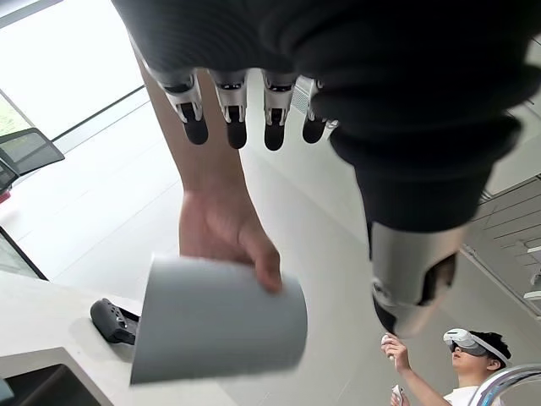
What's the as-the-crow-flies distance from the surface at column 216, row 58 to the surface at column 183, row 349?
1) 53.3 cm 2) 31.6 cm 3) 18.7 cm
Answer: 3
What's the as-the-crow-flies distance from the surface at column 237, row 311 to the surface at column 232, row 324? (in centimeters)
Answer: 1.0 cm
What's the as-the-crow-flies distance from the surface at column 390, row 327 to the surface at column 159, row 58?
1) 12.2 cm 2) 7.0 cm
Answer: 1
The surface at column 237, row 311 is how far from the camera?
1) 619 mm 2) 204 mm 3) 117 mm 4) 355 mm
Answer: 2
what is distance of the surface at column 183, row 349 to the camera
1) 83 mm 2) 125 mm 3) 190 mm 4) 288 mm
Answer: 3
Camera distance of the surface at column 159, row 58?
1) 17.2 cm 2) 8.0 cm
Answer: 2
